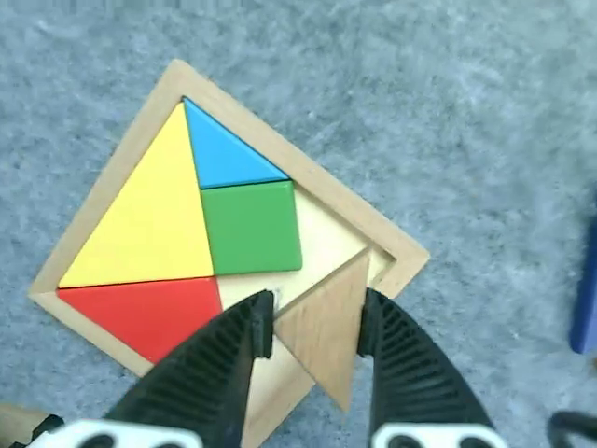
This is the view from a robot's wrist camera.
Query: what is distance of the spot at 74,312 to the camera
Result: Approximately 0.181 m.
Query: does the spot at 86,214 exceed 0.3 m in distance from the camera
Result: No.
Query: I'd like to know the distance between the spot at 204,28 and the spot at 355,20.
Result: Roughly 0.056 m in a straight line.
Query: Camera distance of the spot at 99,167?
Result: About 0.174 m.
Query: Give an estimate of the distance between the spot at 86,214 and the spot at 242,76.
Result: About 0.084 m, straight-line.
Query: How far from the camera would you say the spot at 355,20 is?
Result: 0.152 m or so.
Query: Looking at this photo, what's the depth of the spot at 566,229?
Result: Around 0.161 m.
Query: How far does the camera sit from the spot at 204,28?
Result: It's 0.158 m away.
